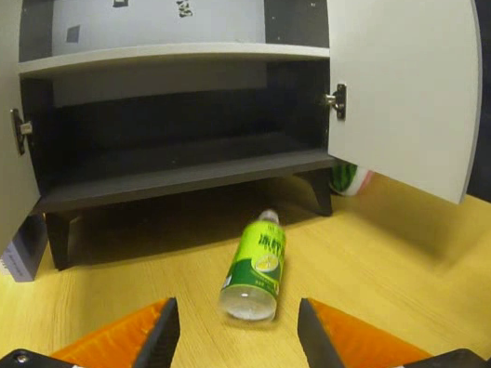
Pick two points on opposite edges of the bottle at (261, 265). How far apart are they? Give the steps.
True size ~ 5.8 cm
Edges: (231, 261), (284, 269)
Size in the image = sqrt((284 - 231)**2 + (269 - 261)**2) = 54 px
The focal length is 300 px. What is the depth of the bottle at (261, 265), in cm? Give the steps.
Distance = focal length * true size / size in the image = 300 * 5.8 / 54 = 32.2 cm
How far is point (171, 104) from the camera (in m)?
0.584
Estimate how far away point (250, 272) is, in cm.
29.1
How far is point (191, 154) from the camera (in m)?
0.500
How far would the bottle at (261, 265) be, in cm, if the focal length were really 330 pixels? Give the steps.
Distance = focal length * true size / size in the image = 330 * 5.8 / 54 = 35.4 cm
